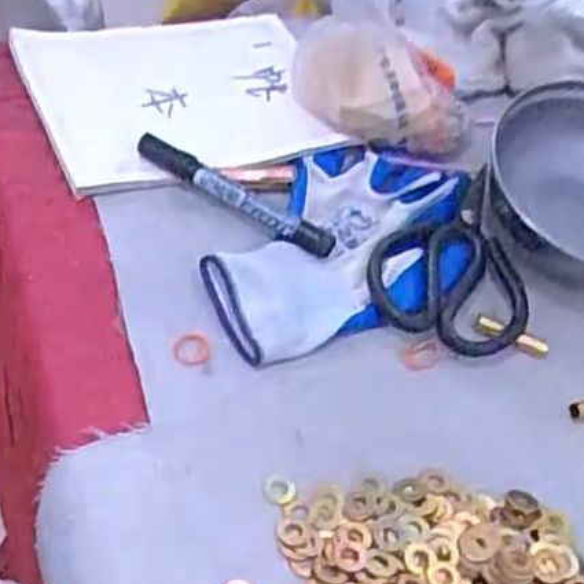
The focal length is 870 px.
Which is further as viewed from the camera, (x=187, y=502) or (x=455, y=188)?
(x=455, y=188)

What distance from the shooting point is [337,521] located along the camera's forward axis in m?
0.414

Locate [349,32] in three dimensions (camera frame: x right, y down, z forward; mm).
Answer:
(31, -148, 547)

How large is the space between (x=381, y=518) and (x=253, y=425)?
78mm

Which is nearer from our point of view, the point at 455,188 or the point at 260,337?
the point at 260,337

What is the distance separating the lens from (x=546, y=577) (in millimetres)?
411

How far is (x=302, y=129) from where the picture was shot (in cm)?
57.8

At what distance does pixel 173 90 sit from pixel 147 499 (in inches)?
11.38

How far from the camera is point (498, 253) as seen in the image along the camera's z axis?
54.0 cm

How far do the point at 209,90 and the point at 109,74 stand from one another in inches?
2.60

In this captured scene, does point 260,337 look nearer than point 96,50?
Yes

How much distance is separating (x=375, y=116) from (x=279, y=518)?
0.275 metres

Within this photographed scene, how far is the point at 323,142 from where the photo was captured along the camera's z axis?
0.580 m

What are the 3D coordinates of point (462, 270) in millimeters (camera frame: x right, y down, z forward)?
(97, -11, 530)

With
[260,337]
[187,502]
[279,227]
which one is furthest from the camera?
[279,227]

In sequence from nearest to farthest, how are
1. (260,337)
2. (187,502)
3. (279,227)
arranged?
(187,502), (260,337), (279,227)

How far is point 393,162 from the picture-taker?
581 millimetres

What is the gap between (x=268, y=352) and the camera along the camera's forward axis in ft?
1.529

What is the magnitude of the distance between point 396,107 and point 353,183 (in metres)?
0.058

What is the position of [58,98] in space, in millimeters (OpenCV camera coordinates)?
(-142, -115, 537)

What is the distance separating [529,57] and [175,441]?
0.399 meters

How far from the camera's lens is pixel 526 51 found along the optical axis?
65.9cm

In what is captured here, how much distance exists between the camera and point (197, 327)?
1.548 ft
